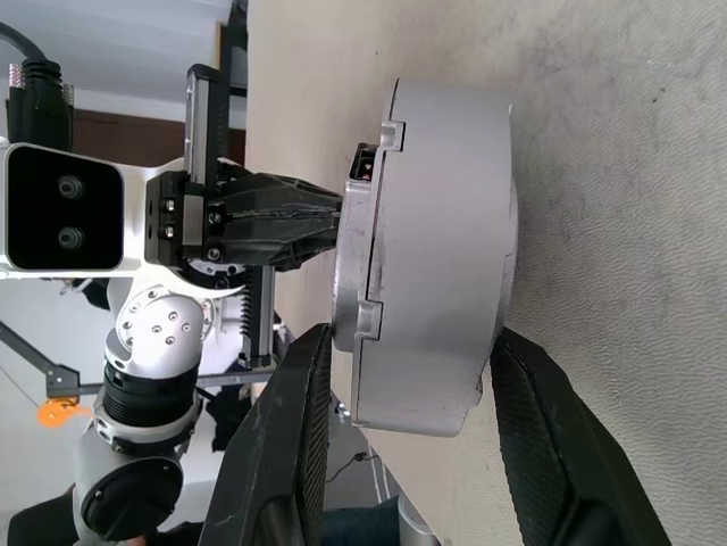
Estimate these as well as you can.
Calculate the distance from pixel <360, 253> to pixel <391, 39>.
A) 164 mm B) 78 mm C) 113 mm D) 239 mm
A) 164 mm
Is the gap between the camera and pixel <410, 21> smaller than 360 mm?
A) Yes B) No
A) Yes
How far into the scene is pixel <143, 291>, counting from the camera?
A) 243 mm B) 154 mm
A) 243 mm
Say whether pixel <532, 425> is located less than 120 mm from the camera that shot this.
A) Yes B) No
A) Yes
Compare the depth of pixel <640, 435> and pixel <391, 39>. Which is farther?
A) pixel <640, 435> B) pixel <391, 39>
B) pixel <391, 39>
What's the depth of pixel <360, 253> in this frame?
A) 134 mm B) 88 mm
B) 88 mm
